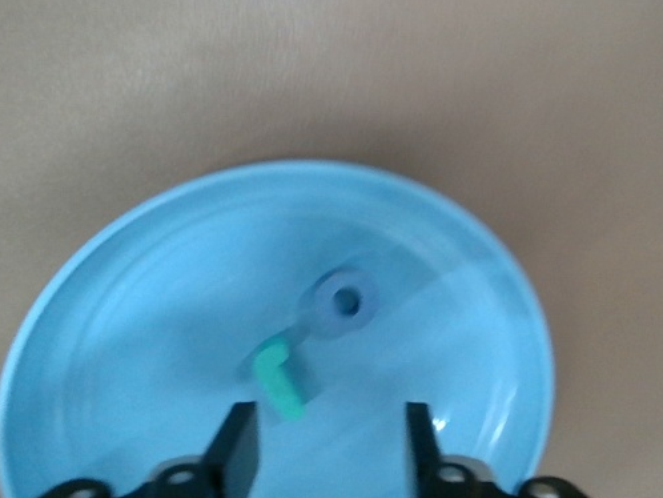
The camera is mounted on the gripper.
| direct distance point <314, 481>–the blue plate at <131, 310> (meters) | 0.104 |
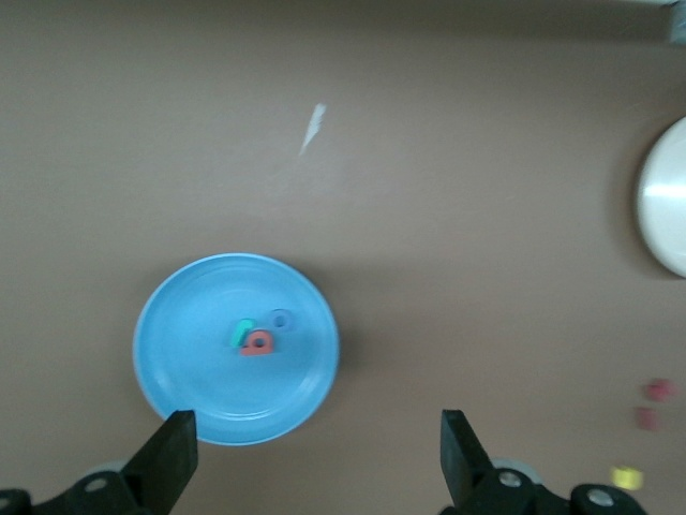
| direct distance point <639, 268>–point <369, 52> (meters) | 0.401 |
